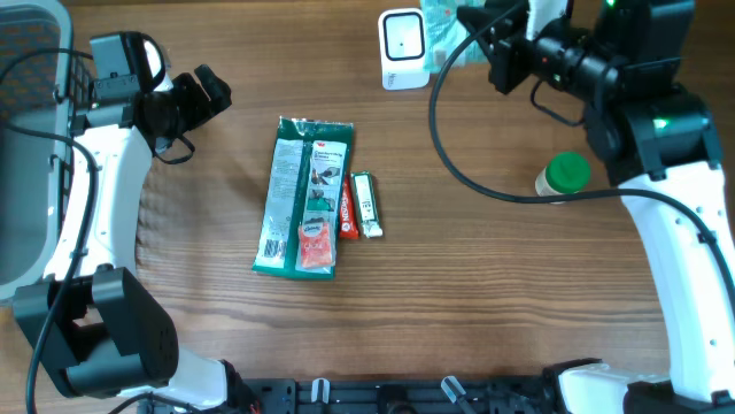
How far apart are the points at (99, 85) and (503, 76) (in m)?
0.450
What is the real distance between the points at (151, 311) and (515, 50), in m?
0.413
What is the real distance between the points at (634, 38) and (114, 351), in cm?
50.5
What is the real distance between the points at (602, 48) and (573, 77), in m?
0.043
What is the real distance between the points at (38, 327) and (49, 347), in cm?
2.2
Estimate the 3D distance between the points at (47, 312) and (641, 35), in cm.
51.7
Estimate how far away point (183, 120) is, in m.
0.704
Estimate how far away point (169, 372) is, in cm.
47.4
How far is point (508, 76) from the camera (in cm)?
52.6
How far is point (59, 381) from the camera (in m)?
0.448
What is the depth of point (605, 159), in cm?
44.0
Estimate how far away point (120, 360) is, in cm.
45.1
